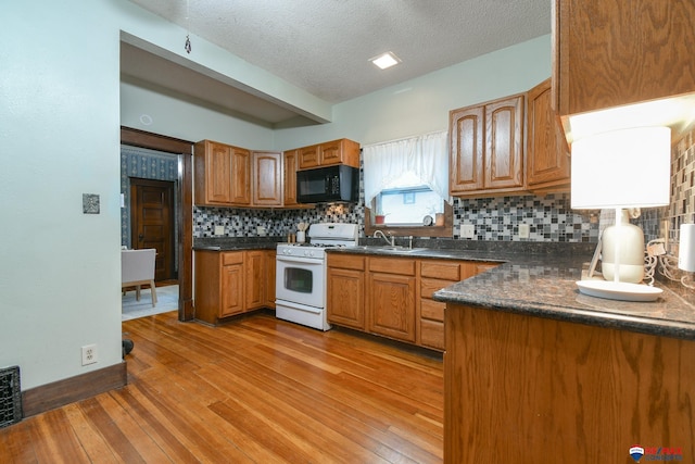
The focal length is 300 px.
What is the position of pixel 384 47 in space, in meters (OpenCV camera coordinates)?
(0.33, -1.63, 2.62)

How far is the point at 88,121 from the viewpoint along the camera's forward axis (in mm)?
1896

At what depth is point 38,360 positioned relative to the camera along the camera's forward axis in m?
1.73

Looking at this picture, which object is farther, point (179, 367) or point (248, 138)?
point (248, 138)

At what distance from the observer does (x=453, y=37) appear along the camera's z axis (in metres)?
2.50

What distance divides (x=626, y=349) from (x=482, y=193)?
2.04 meters

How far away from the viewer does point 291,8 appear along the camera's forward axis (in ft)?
7.00

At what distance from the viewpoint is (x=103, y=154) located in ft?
6.43

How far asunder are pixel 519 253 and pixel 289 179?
9.10 feet

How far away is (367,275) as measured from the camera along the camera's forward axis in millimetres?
2848

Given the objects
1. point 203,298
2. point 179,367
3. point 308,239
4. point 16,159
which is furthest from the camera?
point 308,239

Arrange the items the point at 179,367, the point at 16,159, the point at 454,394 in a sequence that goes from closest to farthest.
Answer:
1. the point at 454,394
2. the point at 16,159
3. the point at 179,367

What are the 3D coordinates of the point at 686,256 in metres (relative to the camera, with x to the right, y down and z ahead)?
(1.07, 0.08, 0.94)

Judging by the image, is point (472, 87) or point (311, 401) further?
point (472, 87)

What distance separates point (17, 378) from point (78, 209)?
3.25 ft

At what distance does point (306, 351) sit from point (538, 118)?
2582 millimetres

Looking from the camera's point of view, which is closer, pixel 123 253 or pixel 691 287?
pixel 691 287

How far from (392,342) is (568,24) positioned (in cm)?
254

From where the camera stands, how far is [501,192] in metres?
2.48

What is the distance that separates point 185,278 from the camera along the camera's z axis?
11.5 feet

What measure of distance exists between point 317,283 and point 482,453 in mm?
2398

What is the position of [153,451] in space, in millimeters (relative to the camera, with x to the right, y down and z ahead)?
(-927, 1050, 1426)

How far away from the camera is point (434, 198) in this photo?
10.2 ft
